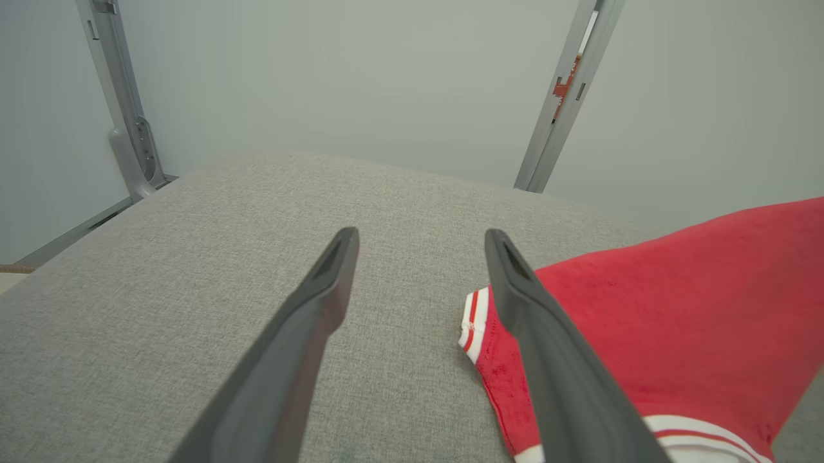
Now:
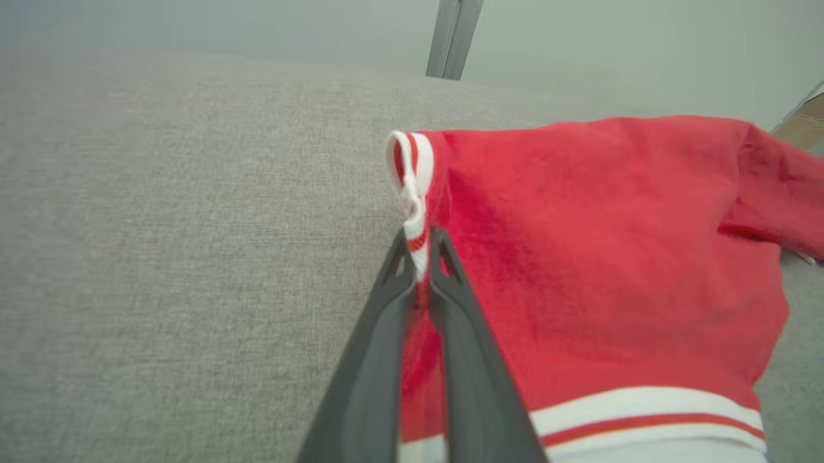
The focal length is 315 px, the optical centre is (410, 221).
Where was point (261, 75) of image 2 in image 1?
[419, 182]
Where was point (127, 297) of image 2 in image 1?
[374, 292]
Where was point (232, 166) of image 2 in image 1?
[414, 235]
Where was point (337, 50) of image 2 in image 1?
[447, 161]
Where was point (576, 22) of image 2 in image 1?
[649, 154]
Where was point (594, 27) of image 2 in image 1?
[667, 159]
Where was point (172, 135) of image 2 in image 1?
[379, 212]
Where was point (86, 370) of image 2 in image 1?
[359, 322]
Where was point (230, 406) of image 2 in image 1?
[430, 354]
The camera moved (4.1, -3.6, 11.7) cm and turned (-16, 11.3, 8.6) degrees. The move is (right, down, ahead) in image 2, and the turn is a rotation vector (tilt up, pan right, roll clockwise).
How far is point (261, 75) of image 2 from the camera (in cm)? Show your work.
Same point in image 1: (419, 182)
Lens distortion: small
Without the rotation = (419, 182) rotated by (16, -11.3, -8.6) degrees = (341, 89)
Disparity in x = 341 − 261 = 80 px
Pixels from centre = 341 − 410 = -69 px
Depth = (focal length × move right − pixels from centre × move ahead) / disparity = (315 × 4.1 − (-69) × 11.7) / 80 = (1291.5 − (-807.3)) / 80 = 2098.8 / 80 = 26.2 cm
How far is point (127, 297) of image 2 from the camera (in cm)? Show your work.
Same point in image 1: (374, 292)
Lens distortion: too large to triangulate
Depth ≈ 12.2 cm
